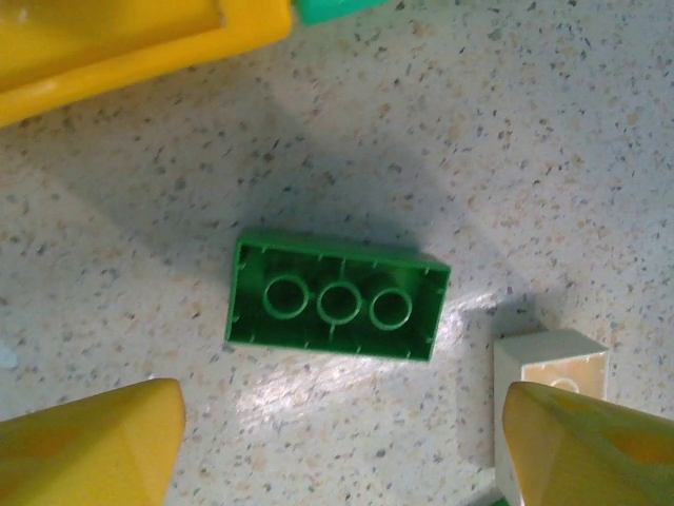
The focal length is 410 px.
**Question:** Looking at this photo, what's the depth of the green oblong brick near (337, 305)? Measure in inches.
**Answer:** 5.0 inches

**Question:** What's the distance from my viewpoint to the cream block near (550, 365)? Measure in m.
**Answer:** 0.135 metres

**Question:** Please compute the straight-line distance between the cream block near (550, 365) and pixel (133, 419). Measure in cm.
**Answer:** 12.4 centimetres

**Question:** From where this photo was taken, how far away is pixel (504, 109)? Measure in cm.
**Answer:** 13.7 centimetres

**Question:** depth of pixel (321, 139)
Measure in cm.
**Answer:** 13.2 centimetres

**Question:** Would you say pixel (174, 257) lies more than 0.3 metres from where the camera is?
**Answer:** nope

